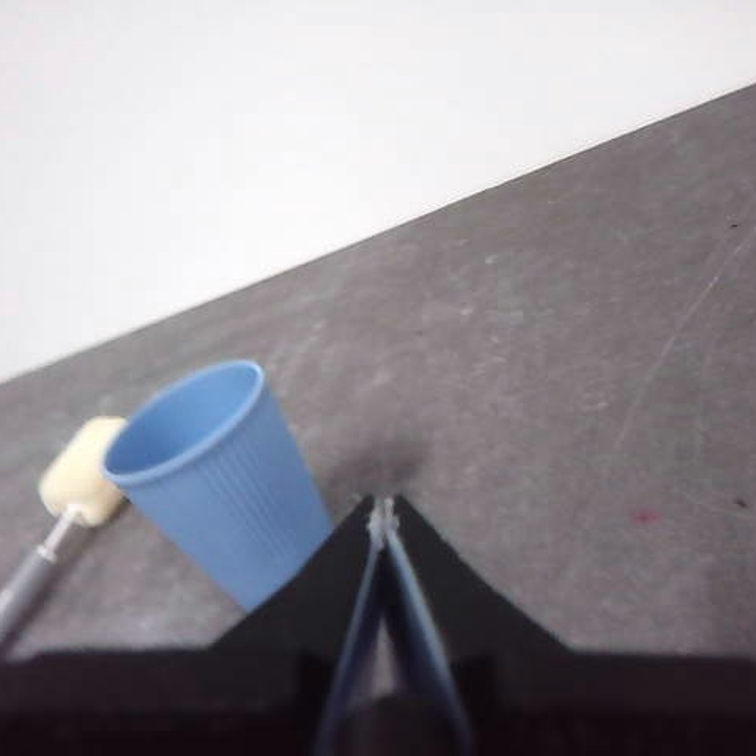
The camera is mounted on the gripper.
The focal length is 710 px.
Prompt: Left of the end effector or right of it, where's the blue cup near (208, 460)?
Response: left

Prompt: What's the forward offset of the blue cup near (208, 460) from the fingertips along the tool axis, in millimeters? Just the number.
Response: 137

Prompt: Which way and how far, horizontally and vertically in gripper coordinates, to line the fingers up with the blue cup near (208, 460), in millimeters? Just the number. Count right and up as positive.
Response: -70, -62

